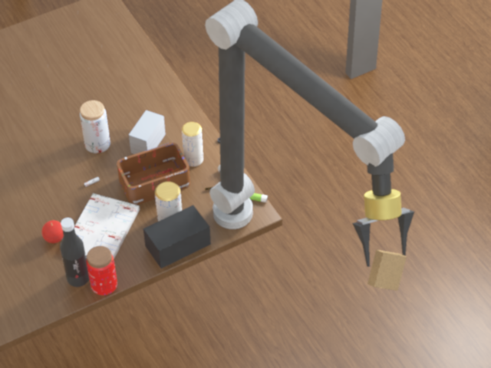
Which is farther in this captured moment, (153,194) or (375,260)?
(153,194)

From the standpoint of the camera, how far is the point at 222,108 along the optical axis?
299.9 centimetres

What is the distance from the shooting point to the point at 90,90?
366.9cm

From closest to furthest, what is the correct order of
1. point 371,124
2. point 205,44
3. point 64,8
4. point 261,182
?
point 371,124 → point 64,8 → point 261,182 → point 205,44

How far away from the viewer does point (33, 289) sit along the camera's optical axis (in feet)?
10.53

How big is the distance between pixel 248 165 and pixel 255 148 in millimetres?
89

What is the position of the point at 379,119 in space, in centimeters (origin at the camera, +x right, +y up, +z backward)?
(30.5, 14.6, -283.5)

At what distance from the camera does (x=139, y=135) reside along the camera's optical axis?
3.45 metres

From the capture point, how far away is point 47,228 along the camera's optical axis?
3.27 metres

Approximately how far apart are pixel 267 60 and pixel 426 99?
197.9 centimetres

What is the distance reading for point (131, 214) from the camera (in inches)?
131.69

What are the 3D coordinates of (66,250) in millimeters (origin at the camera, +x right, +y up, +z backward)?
(-447, -165, -3102)

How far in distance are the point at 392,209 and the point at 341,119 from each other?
238mm

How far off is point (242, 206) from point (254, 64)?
5.167ft

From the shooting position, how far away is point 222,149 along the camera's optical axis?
3.12 metres

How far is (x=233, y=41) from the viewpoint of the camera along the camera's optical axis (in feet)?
9.12

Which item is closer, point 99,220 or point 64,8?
point 99,220

